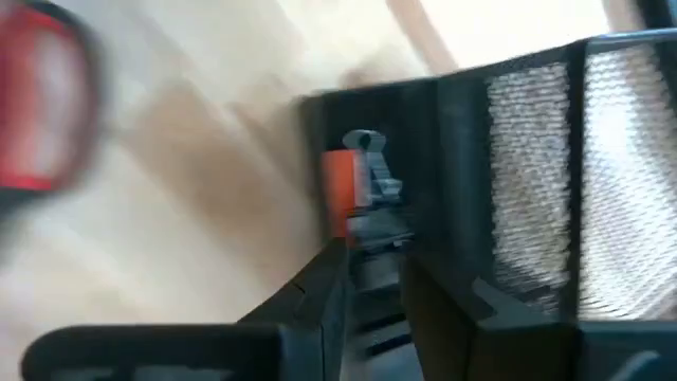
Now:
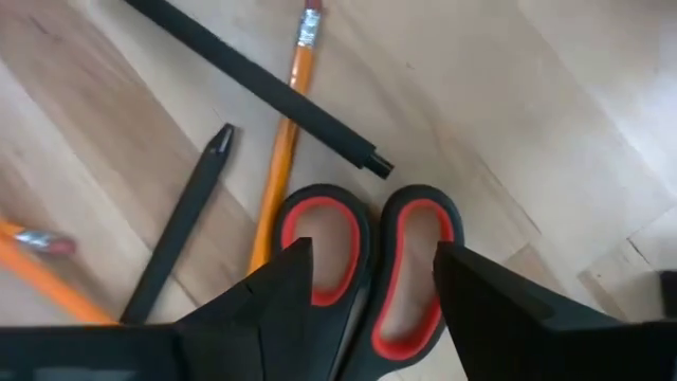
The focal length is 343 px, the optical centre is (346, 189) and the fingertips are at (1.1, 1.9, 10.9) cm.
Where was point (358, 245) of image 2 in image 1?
out of view
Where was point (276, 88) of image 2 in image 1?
out of view
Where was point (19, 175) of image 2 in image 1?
out of view
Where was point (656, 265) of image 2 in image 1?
[295, 91]
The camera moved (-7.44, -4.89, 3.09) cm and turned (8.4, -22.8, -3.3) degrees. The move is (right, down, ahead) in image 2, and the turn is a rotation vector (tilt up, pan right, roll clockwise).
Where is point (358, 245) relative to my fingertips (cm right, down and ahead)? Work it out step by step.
Match in image 1: out of view, so can't triangulate
Estimated depth ≈ 12.9 cm
Right of the camera = (x - centre x) · depth / focal length = (358 - 346) · 12.9 / 343 = 0.5 cm
Down from the camera = (y - centre y) · depth / focal length = (245 - 189) · 12.9 / 343 = 2.1 cm
From the fingertips = (right, down, depth) - fingertips = (0.5, 2.1, 12.9) - (1.1, 1.9, 10.9) = (-0.6, 0.2, 2.0) cm
Between the fingers? no
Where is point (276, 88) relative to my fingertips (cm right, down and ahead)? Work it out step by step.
Match in image 1: out of view, so can't triangulate
Estimated depth ≈ 12.6 cm
Right of the camera = (x - centre x) · depth / focal length = (276 - 346) · 12.6 / 343 = -2.6 cm
Down from the camera = (y - centre y) · depth / focal length = (88 - 189) · 12.6 / 343 = -3.7 cm
From the fingertips = (right, down, depth) - fingertips = (-2.6, -3.7, 12.6) - (1.1, 1.9, 10.9) = (-3.7, -5.6, 1.7) cm
Between the fingers? no
